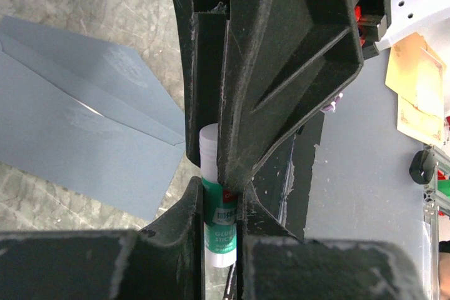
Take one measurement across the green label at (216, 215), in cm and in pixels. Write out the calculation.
True span ≈ 1.1 cm
Opposite edges: (203, 216), (235, 215)
Apparent span = √((235 - 203)² + (216 - 215)²) = 32 px
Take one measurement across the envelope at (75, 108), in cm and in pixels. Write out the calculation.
True span ≈ 13.8 cm
Opposite edges: (47, 179), (95, 60)
Apparent span = √((95 - 47)² + (179 - 60)²) = 128 px
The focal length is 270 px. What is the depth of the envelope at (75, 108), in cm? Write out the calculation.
Distance from the camera = focal length × true span / apparent span = 270 × 13.8 / 128 = 29.1 cm
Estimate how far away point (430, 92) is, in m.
0.723
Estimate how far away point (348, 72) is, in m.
0.115
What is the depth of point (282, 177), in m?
0.422
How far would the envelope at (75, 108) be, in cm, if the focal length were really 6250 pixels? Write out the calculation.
Distance from the camera = focal length × true span / apparent span = 6250 × 13.8 / 128 = 673.8 cm
